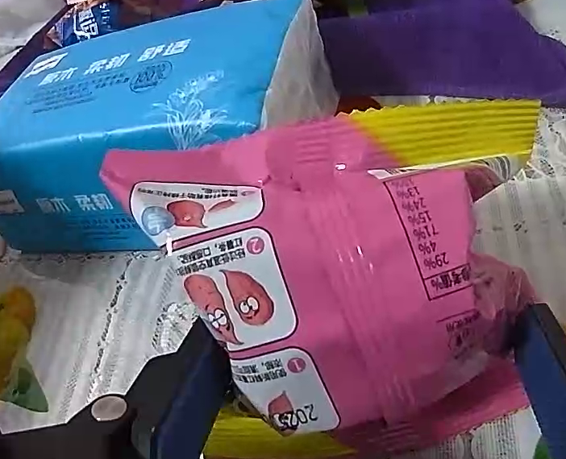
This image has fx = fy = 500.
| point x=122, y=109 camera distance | 16 centimetres. |
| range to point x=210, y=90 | 15 centimetres. |
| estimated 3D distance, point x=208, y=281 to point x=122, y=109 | 9 centimetres. |
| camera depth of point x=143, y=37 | 19 centimetres. |
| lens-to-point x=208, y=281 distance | 10 centimetres. |
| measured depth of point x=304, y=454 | 11 centimetres. |
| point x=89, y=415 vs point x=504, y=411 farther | Point x=504, y=411. |
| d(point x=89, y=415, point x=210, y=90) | 10 centimetres. |
